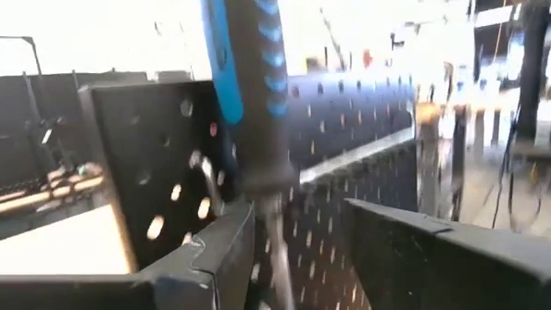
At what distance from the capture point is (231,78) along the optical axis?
127 mm

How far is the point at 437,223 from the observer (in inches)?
2.69

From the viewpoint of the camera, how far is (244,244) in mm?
81

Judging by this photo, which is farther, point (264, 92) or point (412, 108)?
point (412, 108)

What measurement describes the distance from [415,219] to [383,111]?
209 mm

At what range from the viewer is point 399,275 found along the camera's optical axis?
0.230ft

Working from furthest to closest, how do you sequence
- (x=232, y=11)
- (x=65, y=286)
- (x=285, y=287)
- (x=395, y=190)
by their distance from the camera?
(x=395, y=190)
(x=285, y=287)
(x=232, y=11)
(x=65, y=286)

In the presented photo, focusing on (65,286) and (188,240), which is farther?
(188,240)

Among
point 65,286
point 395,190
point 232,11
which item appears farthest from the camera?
point 395,190

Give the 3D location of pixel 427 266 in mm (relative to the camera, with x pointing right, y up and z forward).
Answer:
(32, -24, 62)

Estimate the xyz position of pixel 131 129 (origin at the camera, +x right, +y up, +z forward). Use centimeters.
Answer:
(-5.8, 1.0, 12.1)

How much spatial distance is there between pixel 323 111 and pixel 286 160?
0.077 m

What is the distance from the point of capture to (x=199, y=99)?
14.2cm

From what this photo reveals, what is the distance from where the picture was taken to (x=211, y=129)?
0.482 feet

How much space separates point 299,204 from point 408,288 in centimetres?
12.3

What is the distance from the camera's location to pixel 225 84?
5.08 inches

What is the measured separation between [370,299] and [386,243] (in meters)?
0.021

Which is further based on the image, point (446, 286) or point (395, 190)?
point (395, 190)

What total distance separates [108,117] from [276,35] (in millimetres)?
75

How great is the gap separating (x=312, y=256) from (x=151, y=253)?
110 mm

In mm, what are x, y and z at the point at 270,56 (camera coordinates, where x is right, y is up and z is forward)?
(-2, 41, 127)

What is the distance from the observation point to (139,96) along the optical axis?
0.123 m

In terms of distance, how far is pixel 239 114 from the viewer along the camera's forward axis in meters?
0.131
